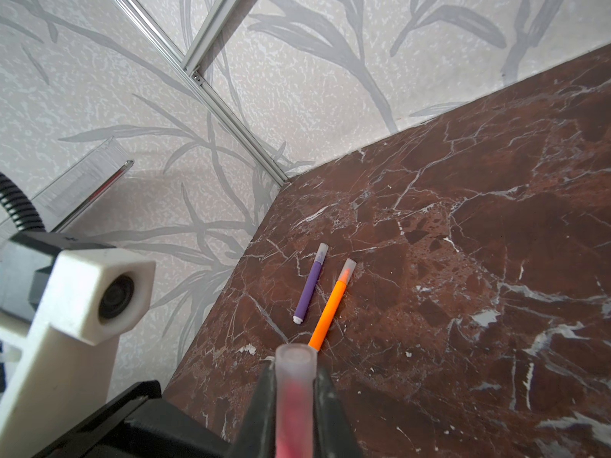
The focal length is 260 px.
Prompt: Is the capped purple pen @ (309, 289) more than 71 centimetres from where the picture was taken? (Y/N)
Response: N.

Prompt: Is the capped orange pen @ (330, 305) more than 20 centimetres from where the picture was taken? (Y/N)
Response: Y.

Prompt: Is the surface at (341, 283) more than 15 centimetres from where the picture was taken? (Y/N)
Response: Y.

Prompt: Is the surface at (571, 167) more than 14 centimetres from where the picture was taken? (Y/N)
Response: Y.

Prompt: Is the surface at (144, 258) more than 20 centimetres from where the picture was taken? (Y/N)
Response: N.

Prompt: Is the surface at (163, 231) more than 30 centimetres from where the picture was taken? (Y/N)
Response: Y.

